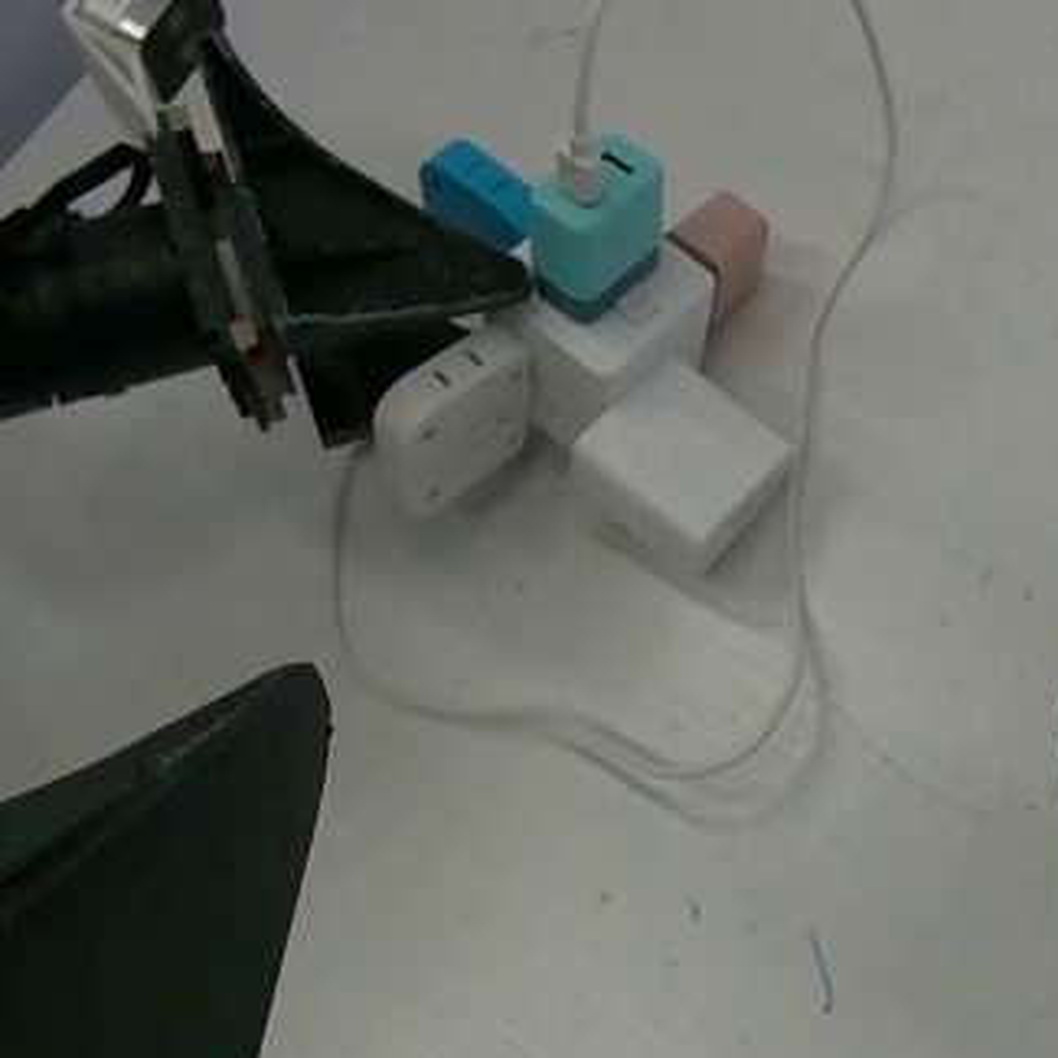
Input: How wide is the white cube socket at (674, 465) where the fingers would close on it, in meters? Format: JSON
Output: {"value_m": 0.059}
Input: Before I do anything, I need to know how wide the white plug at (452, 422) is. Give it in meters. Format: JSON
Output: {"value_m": 0.057}
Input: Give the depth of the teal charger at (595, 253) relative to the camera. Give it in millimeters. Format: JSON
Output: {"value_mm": 392}
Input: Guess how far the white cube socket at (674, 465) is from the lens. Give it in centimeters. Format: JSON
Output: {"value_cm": 41.8}
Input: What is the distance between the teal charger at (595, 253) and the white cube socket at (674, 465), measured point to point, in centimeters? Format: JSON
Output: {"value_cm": 7.2}
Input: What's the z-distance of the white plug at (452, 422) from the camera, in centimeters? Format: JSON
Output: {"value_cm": 41.4}
